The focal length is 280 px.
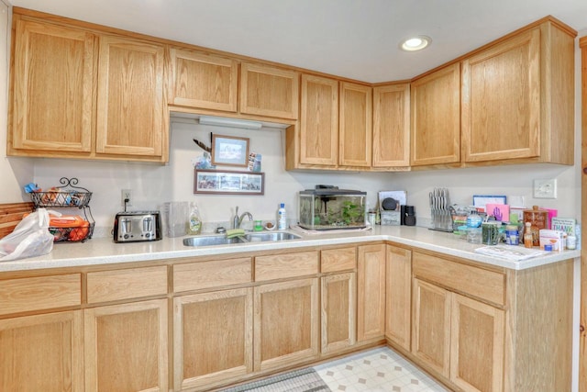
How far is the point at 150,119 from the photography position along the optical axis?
1.77 meters

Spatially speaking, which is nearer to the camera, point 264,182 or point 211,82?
point 211,82

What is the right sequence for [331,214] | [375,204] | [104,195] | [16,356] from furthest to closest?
[375,204] > [331,214] > [104,195] > [16,356]

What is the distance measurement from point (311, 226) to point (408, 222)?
0.98m

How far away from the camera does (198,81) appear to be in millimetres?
1877

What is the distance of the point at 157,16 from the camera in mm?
1550

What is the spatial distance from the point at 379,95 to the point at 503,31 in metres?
0.95

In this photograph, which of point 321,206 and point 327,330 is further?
point 321,206

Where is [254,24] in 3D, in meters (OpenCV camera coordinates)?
(-0.23, -0.99, 1.61)

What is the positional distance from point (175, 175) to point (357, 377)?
6.27ft

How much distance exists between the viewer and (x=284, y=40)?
1.78 metres

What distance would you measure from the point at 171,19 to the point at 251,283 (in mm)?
1598

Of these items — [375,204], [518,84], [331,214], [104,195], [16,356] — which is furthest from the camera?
[375,204]

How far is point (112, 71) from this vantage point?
169cm

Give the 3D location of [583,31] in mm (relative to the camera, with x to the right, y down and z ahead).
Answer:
(1673, -946, 1604)

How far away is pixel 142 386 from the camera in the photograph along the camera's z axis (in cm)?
150

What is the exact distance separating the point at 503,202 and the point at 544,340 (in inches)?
34.4

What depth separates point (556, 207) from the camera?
1.70 metres

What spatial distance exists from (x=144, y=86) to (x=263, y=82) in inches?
31.4

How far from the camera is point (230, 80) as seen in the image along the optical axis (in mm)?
1964

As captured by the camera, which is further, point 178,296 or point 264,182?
point 264,182

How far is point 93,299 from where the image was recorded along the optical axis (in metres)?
1.39

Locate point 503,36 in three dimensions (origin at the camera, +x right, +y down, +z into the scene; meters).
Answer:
(1.27, -0.96, 1.68)
